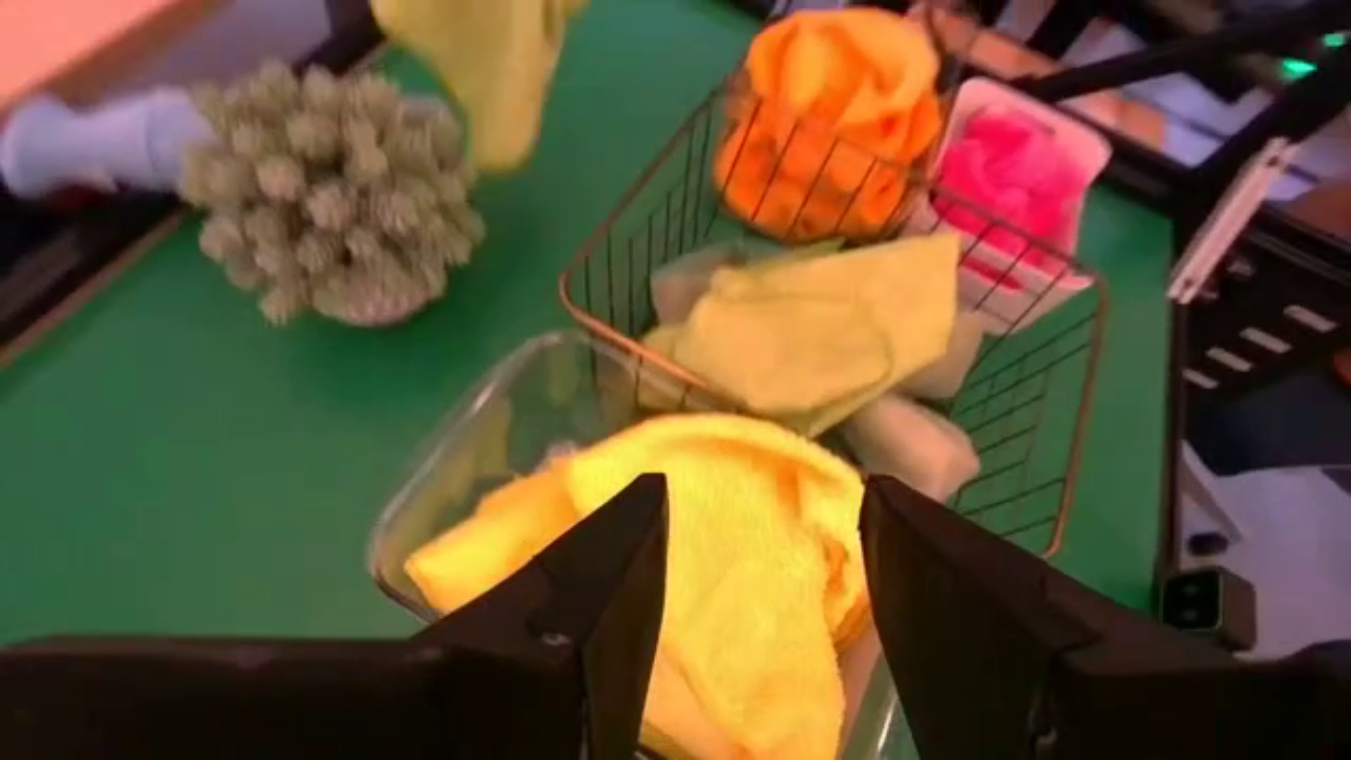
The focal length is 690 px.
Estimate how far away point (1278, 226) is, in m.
0.687
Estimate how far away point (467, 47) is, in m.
0.373
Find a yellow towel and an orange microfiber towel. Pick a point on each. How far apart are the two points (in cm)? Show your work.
Yellow towel: at (767, 598), depth ≈ 29.4 cm
Orange microfiber towel: at (836, 119), depth ≈ 50.3 cm
Difference in the image plane ≈ 29.9 cm
Depth difference = 50.3 − 29.4 = 20.9 cm
Straight-line distance = √(difference in the image plane² + depth difference²) = √(29.9² + 20.9²) = 36.5 cm
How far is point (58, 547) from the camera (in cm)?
35.3
